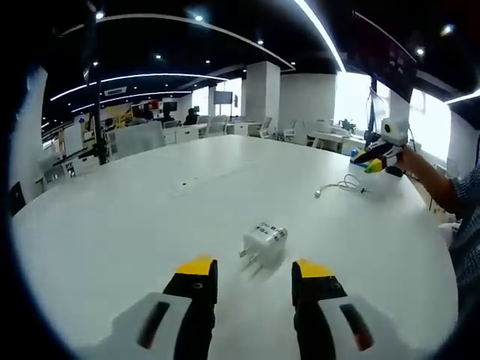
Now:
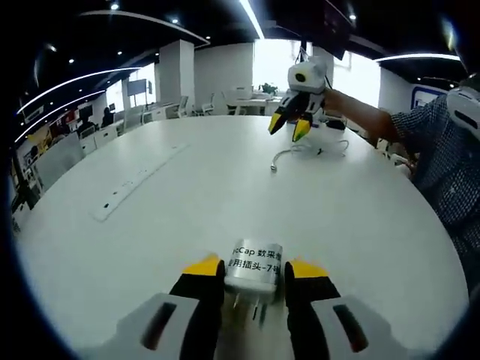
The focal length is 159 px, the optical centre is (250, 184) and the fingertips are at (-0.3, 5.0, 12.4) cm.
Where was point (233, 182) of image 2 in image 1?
[286, 197]
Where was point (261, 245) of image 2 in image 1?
[275, 225]
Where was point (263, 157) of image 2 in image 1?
[315, 186]
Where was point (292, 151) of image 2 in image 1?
[339, 186]
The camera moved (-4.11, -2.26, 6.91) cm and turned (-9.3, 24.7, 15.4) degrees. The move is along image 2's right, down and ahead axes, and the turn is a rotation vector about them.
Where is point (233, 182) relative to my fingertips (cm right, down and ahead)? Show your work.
In image 1: (286, 197)
Lens distortion: small
With the camera's turn undone = (286, 197) rotated by (9.3, -24.7, -15.4) degrees = (216, 170)
Shift in x = 216 - 233 = -17 px
Pixels from centre = 216 - 250 = -34 px
Depth = (focal length * move right - pixels from centre * move ahead) / shift = (159 * (-4.11) - (-34) * 6.91) / (-17) = (-653.49 - (-234.94)) / (-17) = -418.55 / (-17) = 24.6 cm
Right of the camera = (x - centre x) * depth / focal length = (233 - 250) * 24.6 / 159 = -2.6 cm
Down from the camera = (y - centre y) * depth / focal length = (182 - 184) * 24.6 / 159 = -0.3 cm
Offset = (right, down, depth) - fingertips = (-2.6, -0.3, 24.6) - (-0.3, 5.0, 12.4) = (-2.3, -5.3, 12.2) cm
Is that point where the fingertips would close? no
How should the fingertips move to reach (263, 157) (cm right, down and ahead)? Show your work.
In image 1: (315, 186)
Lens distortion: too large to triangulate
Depth by eye: about 31.1 cm
Right of the camera = (x - centre x) * depth / focal length = (263 - 250) * 31.1 / 159 = 2.5 cm
Down from the camera = (y - centre y) * depth / focal length = (157 - 184) * 31.1 / 159 = -5.3 cm
Offset = (right, down, depth) - fingertips = (2.5, -5.3, 31.1) - (-0.3, 5.0, 12.4) = (2.8, -10.3, 18.7) cm
Is that point where the fingertips would close? no
